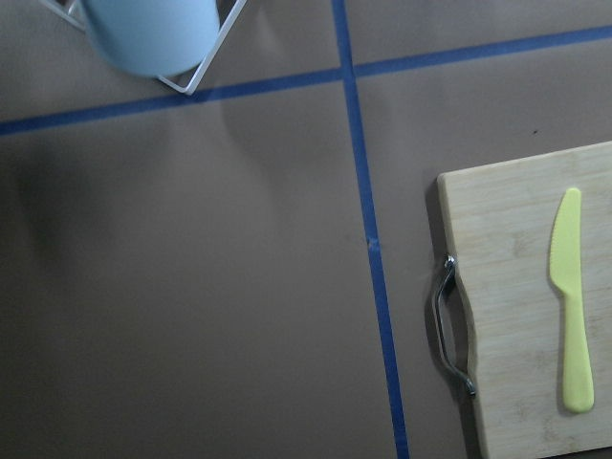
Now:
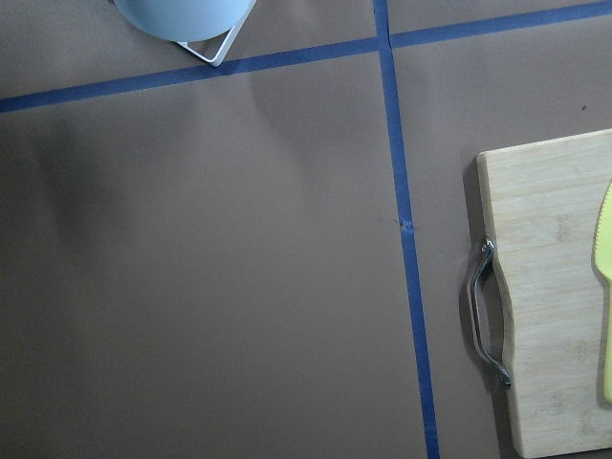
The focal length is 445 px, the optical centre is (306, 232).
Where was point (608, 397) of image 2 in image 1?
[567, 404]
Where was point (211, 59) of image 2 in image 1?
[184, 88]
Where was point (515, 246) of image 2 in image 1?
[475, 261]
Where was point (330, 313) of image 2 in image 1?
[302, 329]
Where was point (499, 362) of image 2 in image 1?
[465, 373]
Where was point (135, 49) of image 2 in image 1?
[111, 78]
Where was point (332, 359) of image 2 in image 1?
[305, 373]
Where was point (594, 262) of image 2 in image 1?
[549, 276]
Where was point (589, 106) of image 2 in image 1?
[540, 130]
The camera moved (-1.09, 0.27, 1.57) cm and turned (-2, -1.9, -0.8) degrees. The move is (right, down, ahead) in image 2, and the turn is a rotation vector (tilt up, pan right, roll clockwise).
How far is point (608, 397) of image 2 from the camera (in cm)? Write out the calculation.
Match in image 1: (567, 404)
Lens distortion: small
With the camera's turn undone = (567, 404) rotated by (2, 1.9, 0.8) degrees = (581, 393)
Parallax in x = 581 - 608 = -27 px
Pixels from centre = 581 - 306 = 275 px
Depth = (focal length · move right - pixels from centre · move ahead) / parallax = (445 · (-1.09) - 275 · 1.57) / (-27) = (-485.05 - 431.75) / (-27) = -916.8 / (-27) = 34.0 cm
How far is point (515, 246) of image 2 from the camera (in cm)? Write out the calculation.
Match in image 1: (475, 261)
Lens distortion: small
With the camera's turn undone = (475, 261) rotated by (2, 1.9, 0.8) degrees = (491, 248)
Parallax in x = 491 - 515 = -24 px
Pixels from centre = 491 - 306 = 185 px
Depth = (focal length · move right - pixels from centre · move ahead) / parallax = (445 · (-1.09) - 185 · 1.57) / (-24) = (-485.05 - 290.45) / (-24) = -775.5 / (-24) = 32.3 cm
